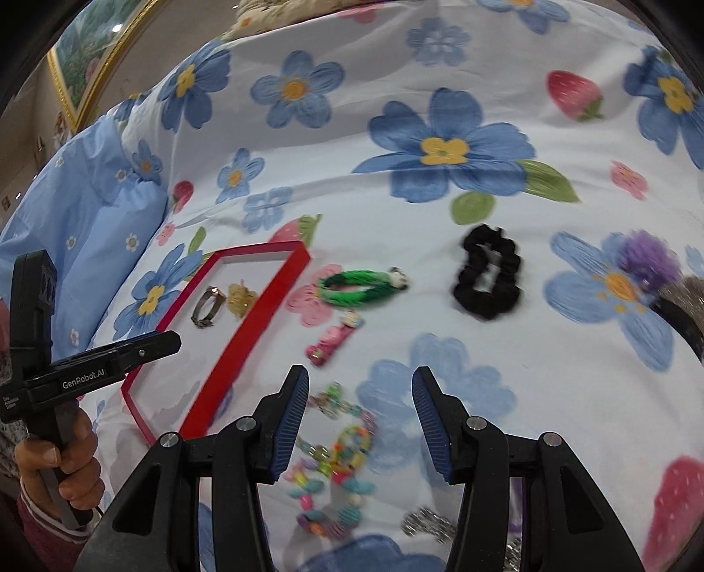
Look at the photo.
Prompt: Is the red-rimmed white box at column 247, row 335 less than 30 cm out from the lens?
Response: yep

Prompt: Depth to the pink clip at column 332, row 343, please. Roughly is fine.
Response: approximately 22 cm

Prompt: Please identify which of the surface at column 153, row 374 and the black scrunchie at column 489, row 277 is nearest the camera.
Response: the black scrunchie at column 489, row 277

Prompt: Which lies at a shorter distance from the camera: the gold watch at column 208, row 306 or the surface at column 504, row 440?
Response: the surface at column 504, row 440

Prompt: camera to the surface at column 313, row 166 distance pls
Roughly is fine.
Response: approximately 44 cm

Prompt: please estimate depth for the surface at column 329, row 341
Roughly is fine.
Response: approximately 22 cm

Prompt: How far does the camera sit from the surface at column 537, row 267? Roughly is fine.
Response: approximately 20 cm

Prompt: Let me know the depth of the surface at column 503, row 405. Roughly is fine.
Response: approximately 15 cm

